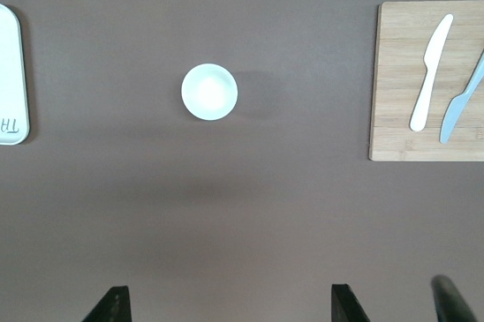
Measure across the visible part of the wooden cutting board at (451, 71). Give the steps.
Real span: about 23.7 cm
Endpoints: (451, 1), (451, 160)
Apparent span = 160 - 1 = 159 px
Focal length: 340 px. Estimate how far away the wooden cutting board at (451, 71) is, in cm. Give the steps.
Distance = focal length * real span / apparent span = 340 * 23.7 / 159 = 50.7 cm
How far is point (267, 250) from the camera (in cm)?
59.9
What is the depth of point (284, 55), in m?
0.53
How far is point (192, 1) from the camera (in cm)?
51.5
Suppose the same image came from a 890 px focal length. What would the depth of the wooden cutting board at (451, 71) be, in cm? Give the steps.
Distance = focal length * real span / apparent span = 890 * 23.7 / 159 = 132.7 cm
